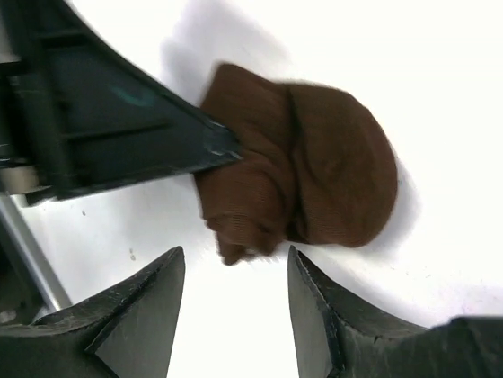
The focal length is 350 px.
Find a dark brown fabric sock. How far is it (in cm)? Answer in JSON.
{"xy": [314, 179], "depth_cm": 16.8}
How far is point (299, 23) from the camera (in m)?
0.189
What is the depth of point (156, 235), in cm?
24.5
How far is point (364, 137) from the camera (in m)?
0.149
